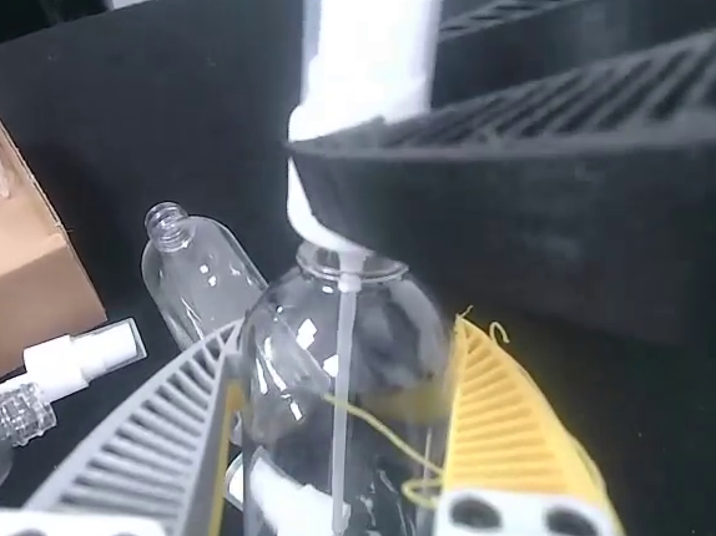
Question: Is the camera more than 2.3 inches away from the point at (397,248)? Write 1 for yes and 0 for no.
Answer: 1

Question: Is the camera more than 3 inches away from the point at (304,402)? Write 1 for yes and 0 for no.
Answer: 1

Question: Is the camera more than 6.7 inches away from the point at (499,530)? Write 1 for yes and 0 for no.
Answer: 0

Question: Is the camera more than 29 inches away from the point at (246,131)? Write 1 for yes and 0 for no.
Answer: 0

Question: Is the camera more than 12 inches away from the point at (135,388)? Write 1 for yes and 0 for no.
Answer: 0

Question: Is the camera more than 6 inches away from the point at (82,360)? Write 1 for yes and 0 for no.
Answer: 1

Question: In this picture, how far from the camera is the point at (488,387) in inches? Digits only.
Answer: 4.2

